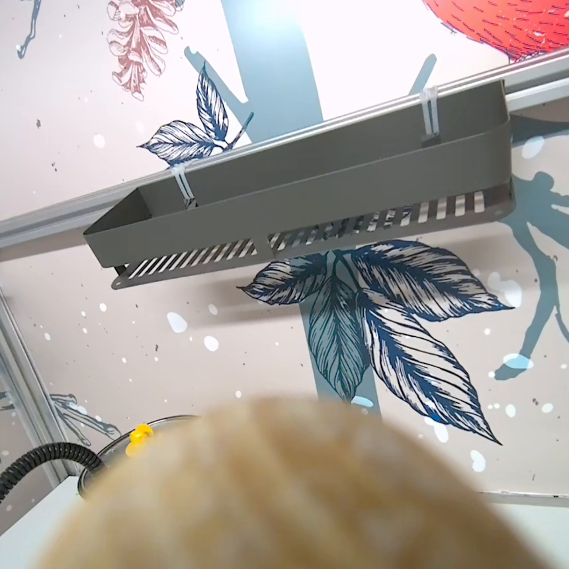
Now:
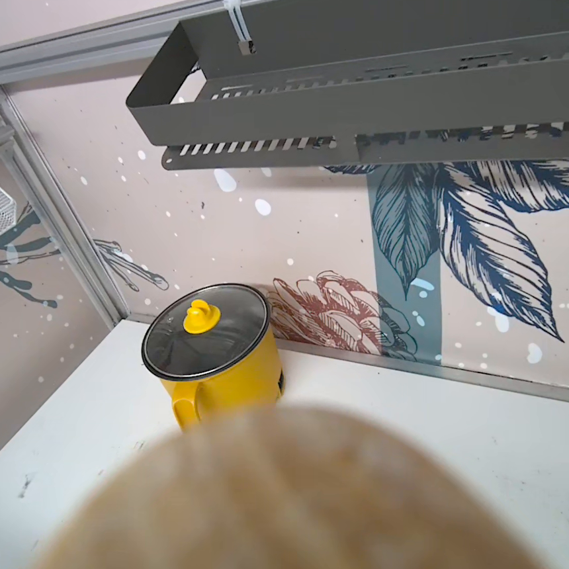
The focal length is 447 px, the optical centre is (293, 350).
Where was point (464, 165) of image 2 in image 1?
[376, 285]
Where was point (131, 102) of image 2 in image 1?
[88, 231]
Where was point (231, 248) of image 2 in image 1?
[183, 387]
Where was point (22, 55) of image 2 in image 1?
[6, 227]
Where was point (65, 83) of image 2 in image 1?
[41, 251]
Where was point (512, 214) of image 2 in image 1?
[426, 324]
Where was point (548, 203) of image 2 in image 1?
[452, 311]
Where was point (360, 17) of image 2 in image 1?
[275, 172]
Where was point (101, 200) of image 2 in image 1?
[62, 353]
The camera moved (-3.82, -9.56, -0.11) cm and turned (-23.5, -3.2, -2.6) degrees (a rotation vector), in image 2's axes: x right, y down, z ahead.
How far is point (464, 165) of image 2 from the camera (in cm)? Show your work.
Same point in image 1: (376, 285)
Lens distortion: small, but non-square pixels can throw off triangulation
Depth ~ 46.2 cm
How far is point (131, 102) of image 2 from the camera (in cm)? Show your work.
Same point in image 1: (88, 231)
Lens distortion: small, but non-square pixels can throw off triangulation
Depth ~ 38.5 cm
